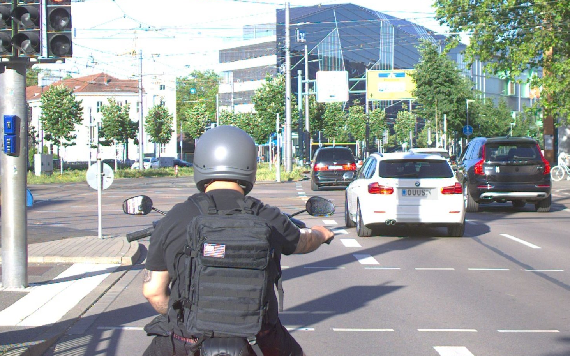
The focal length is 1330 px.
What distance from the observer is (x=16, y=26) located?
13746 millimetres

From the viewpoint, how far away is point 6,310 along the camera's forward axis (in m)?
12.2

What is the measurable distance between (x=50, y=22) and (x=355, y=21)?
30259 millimetres

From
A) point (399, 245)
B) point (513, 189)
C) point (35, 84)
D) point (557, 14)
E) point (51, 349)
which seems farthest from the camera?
point (557, 14)

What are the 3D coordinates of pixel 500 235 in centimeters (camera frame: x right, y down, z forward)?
(380, 101, 2356)

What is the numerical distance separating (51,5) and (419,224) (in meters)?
9.49

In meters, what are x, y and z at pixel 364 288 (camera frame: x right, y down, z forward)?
(0.88, 1.22, 14.89)

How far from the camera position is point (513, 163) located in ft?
97.4

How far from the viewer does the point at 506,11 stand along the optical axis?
72018 millimetres

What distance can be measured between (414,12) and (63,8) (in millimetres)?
25406

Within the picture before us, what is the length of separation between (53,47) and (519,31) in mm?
57285

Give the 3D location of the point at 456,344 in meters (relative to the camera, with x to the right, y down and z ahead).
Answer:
(1.36, 1.31, 10.60)

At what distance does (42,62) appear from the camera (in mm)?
13664

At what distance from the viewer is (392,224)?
21575 millimetres

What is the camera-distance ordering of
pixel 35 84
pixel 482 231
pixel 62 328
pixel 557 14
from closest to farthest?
pixel 62 328
pixel 35 84
pixel 482 231
pixel 557 14

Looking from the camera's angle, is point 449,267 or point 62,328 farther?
point 449,267

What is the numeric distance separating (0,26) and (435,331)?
588 cm

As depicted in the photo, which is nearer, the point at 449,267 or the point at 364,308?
the point at 364,308

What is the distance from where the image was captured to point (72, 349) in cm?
1012

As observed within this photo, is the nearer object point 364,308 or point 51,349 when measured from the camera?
point 51,349

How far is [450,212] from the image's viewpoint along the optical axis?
21.5 meters

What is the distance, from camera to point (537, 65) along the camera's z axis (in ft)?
222

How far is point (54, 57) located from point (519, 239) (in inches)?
435
